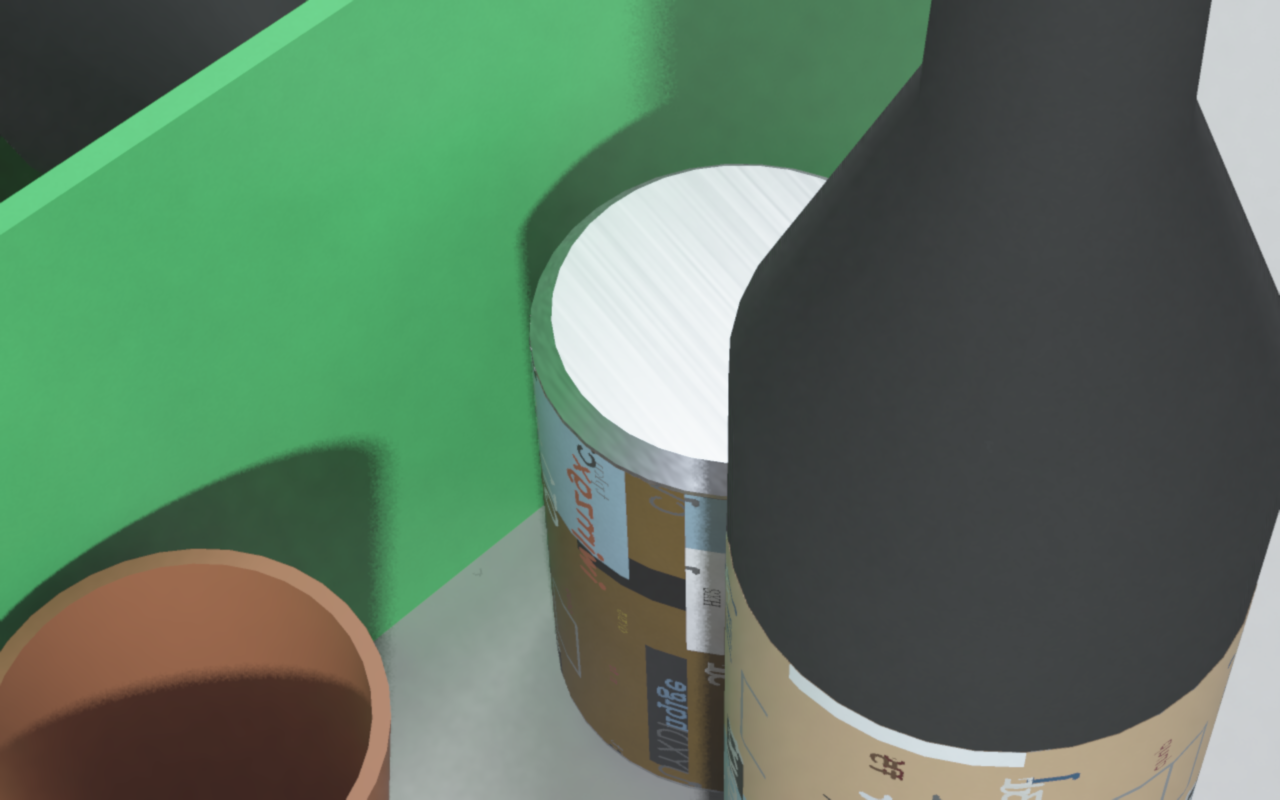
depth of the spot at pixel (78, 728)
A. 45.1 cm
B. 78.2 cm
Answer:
A. 45.1 cm
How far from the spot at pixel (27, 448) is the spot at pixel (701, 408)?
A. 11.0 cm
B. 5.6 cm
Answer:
A. 11.0 cm
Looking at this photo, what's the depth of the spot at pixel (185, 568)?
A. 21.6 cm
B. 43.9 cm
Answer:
B. 43.9 cm
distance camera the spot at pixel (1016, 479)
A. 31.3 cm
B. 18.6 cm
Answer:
A. 31.3 cm
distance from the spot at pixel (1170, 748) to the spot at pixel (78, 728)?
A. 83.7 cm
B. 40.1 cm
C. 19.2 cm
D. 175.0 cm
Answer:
C. 19.2 cm
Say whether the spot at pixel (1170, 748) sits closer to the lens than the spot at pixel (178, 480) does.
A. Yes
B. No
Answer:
A. Yes
